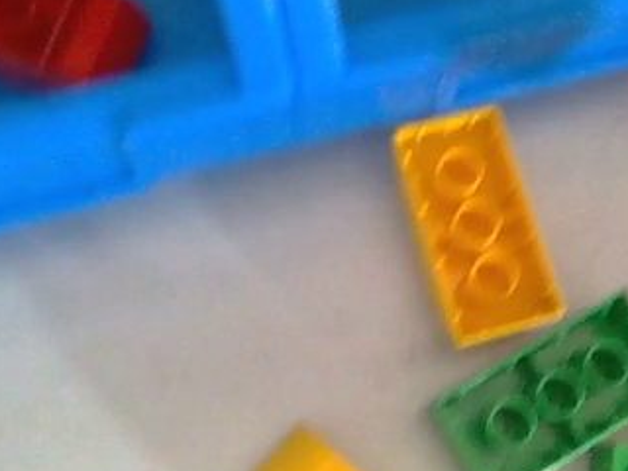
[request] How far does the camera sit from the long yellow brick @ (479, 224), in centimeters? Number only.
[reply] 21.8
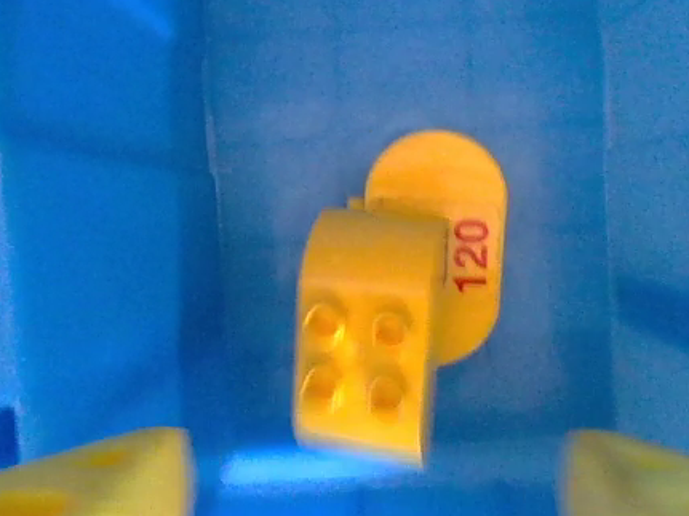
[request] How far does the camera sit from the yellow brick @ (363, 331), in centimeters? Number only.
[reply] 14.3
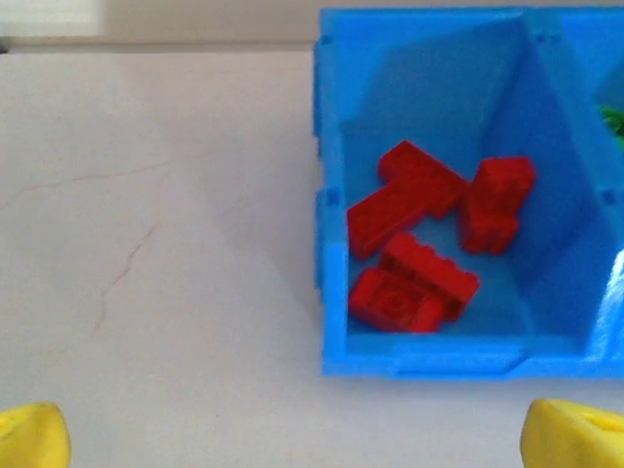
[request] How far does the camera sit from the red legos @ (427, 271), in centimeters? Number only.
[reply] 32.9
